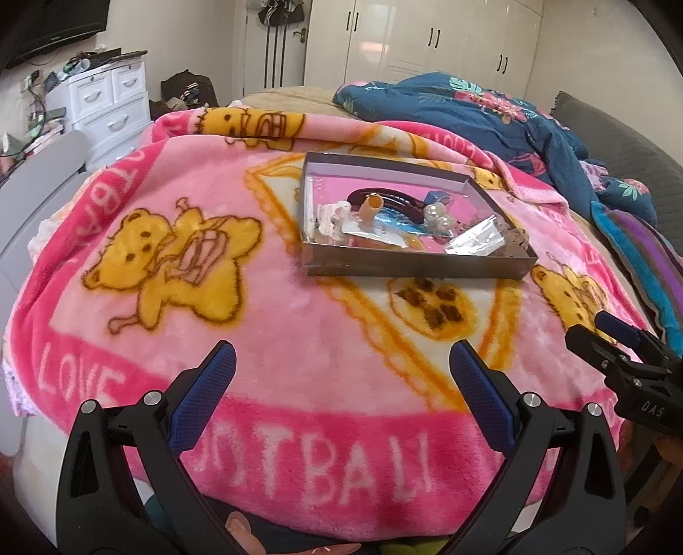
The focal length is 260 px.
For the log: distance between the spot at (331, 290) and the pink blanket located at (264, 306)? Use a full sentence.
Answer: The real-world distance between the spot at (331, 290) and the pink blanket located at (264, 306) is approximately 6 cm.
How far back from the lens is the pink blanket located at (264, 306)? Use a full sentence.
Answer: The photo places the pink blanket located at (264, 306) at a depth of 22 cm.
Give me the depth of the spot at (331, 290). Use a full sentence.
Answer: From the viewpoint of this photo, the spot at (331, 290) is 24 cm away.
